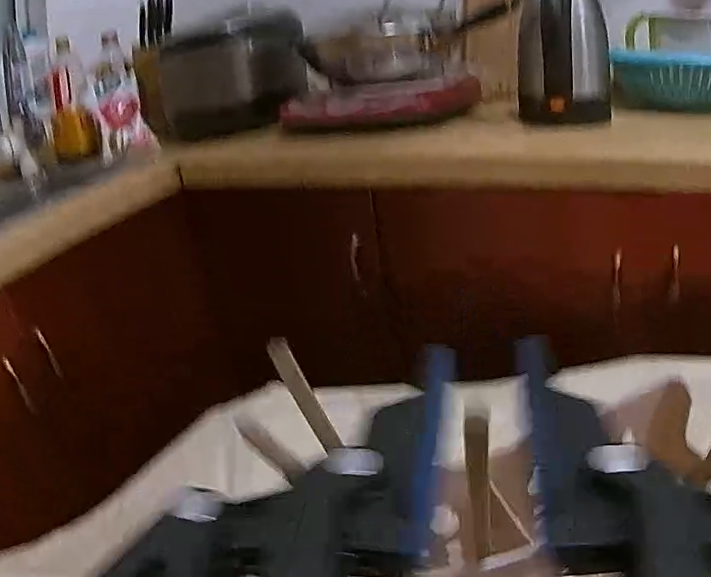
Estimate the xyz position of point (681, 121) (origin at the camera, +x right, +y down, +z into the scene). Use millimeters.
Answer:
(517, -266, 696)

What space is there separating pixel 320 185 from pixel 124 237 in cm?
31.9

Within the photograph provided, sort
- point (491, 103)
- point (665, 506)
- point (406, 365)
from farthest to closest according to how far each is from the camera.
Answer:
point (491, 103)
point (406, 365)
point (665, 506)

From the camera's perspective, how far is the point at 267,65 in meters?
0.925

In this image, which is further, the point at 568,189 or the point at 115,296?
the point at 115,296

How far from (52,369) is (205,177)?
1.270 feet

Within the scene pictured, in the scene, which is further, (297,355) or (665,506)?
(297,355)

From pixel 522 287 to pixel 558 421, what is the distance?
61.5 cm

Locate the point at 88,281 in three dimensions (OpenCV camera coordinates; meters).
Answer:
(-0.395, 0.001, 0.701)

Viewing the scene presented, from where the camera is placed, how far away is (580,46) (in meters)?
0.638

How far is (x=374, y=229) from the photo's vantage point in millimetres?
732

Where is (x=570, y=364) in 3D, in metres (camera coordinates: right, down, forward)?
(0.300, 0.114, 0.699)

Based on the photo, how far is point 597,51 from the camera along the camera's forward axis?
2.131 feet

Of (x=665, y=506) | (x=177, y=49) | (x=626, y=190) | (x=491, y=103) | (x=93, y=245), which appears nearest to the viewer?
(x=665, y=506)

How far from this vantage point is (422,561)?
71 mm

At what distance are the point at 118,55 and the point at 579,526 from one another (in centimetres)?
125.7

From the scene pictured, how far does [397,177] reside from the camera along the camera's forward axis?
26.36 inches

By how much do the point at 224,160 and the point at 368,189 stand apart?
0.257 metres

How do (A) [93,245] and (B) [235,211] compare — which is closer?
(A) [93,245]

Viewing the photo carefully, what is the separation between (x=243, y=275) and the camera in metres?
0.890

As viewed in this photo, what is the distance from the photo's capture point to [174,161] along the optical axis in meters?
0.847

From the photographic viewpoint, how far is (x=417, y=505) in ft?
0.255

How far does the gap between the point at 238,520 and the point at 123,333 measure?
0.770 m
